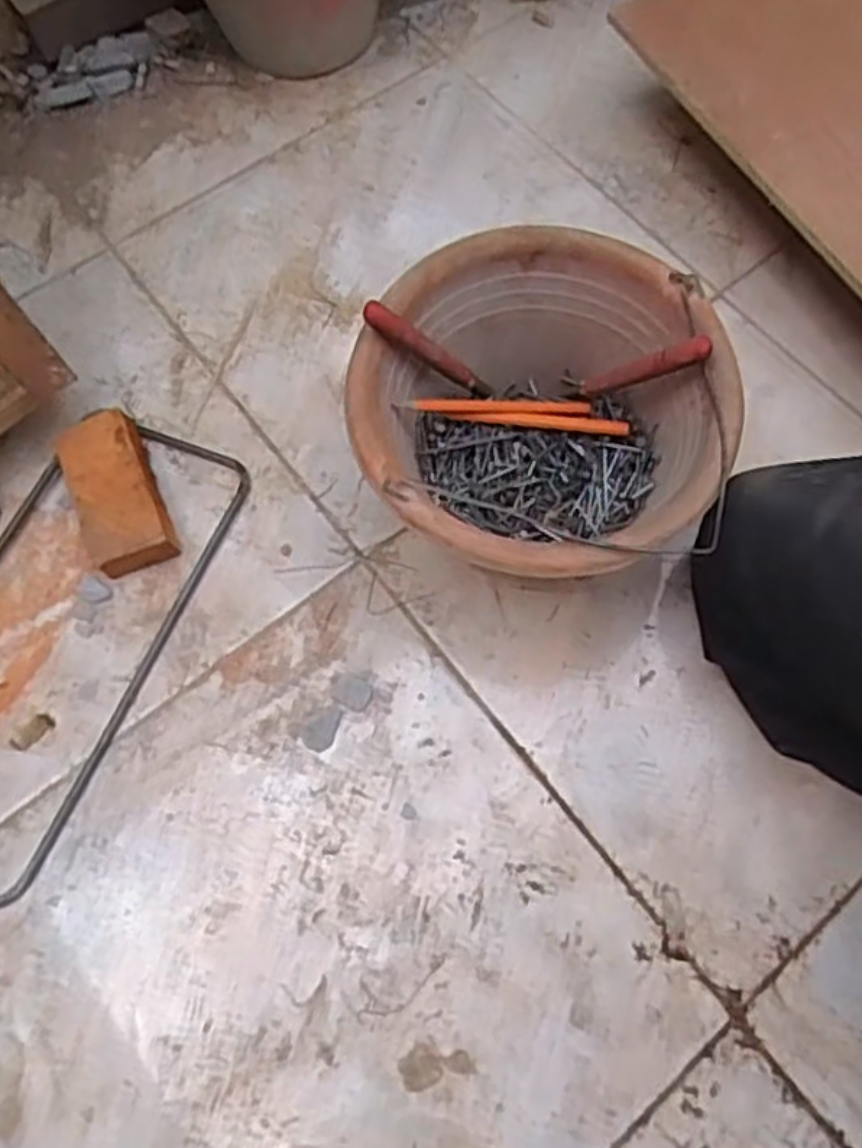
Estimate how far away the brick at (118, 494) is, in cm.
70.8
